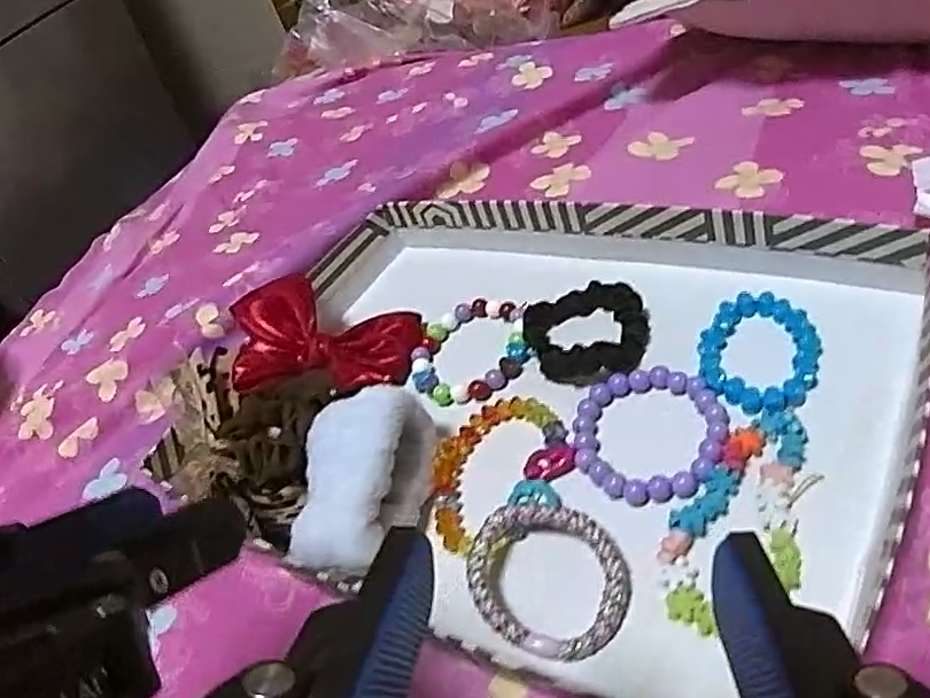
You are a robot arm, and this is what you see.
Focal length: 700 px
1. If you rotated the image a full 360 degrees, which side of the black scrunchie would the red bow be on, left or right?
Left.
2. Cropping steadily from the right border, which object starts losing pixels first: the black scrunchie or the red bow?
The black scrunchie.
